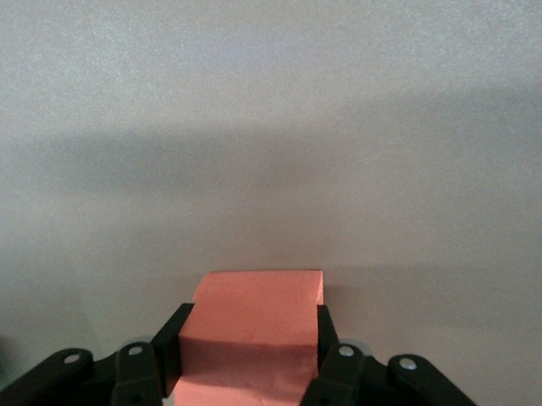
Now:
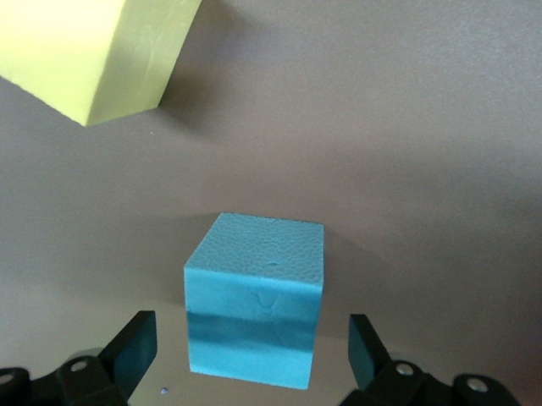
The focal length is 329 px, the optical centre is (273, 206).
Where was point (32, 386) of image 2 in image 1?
on the gripper
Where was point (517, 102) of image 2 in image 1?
[4, 220]
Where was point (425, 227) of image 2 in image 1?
[23, 319]
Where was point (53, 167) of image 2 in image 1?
out of view
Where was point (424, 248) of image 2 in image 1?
[36, 335]
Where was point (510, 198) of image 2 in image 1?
[57, 285]
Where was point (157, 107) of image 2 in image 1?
out of view
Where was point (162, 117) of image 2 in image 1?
out of view
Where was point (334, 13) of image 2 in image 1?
out of view
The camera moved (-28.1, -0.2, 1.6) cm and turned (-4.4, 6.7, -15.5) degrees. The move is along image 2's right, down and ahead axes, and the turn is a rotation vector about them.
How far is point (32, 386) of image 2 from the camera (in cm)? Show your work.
Same point in image 1: it moves with the camera, so can't triangulate
Depth by eye ~ 10.1 cm
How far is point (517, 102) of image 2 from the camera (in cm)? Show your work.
Same point in image 1: (4, 220)
Lens distortion: small
Corrected for the turn = (4, 220) rotated by (4.4, -6.7, 15.5) degrees = (-59, 108)
Shift in x = -59 - 517 = -576 px
Pixels from centre = -59 - 273 = -332 px
Depth = (focal length * move right - pixels from centre * move ahead) / shift = (329 * (-28.1) - (-332) * 1.6) / (-576) = (-9244.9 - (-531.2)) / (-576) = -8713.7 / (-576) = 15.1 cm
